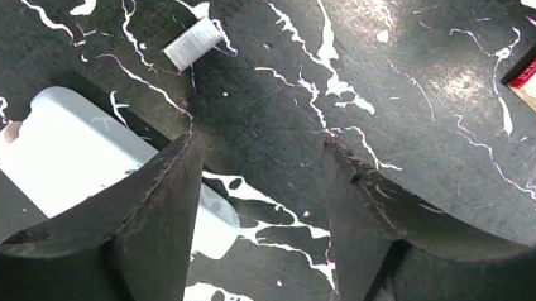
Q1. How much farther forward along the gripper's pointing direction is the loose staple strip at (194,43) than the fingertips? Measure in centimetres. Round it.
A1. 7 centimetres

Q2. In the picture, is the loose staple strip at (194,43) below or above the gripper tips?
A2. above

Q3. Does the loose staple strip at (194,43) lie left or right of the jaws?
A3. left

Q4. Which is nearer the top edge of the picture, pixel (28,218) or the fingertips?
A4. the fingertips

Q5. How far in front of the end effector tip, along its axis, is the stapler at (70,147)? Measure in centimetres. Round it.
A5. 3 centimetres

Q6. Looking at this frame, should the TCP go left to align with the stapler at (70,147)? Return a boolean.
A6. true

